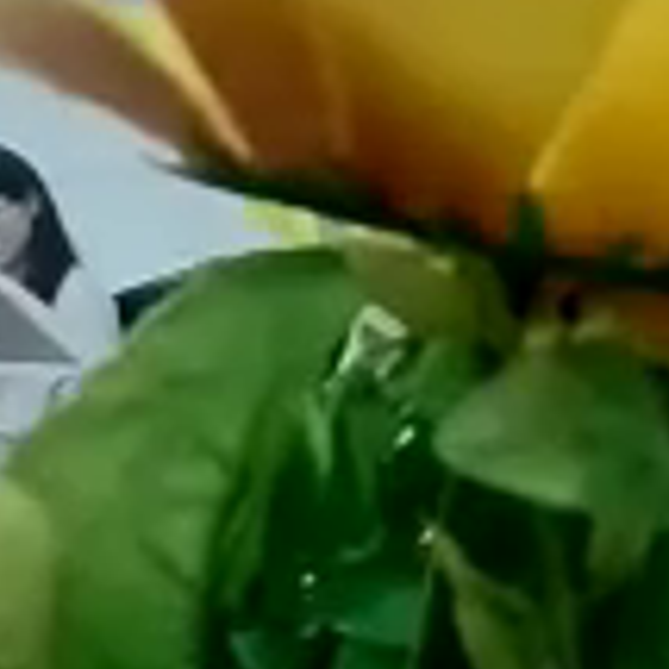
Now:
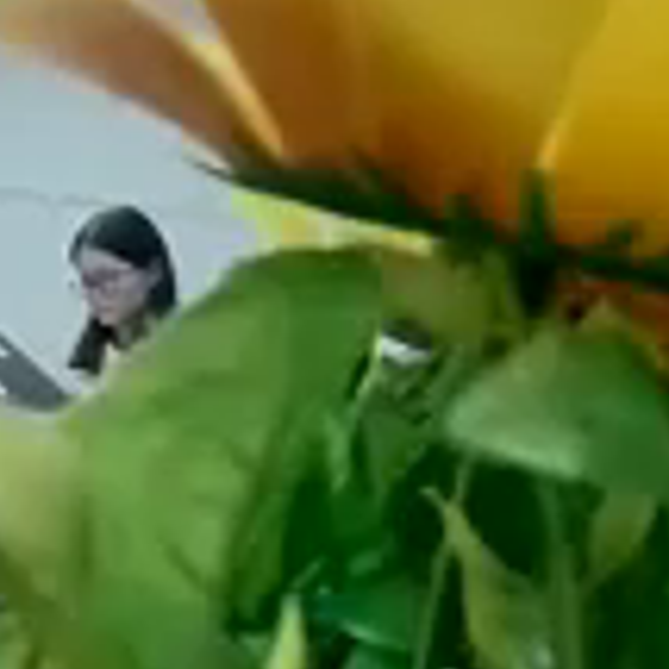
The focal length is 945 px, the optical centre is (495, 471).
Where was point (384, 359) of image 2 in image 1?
moved
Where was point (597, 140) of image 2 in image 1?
moved
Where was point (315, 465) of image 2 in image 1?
moved
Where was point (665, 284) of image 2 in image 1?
moved
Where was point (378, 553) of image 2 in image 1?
moved
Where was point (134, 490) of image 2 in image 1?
moved
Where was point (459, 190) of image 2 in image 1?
moved
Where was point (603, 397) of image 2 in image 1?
moved
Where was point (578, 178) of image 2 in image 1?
moved
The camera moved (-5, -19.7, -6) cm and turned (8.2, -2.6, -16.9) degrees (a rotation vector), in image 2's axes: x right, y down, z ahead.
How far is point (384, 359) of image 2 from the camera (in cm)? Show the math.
In image 1: it moved, so can't triangulate
Depth ≈ 9.1 cm
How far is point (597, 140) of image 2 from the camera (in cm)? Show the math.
In image 1: it moved, so can't triangulate
Depth ≈ 7.9 cm
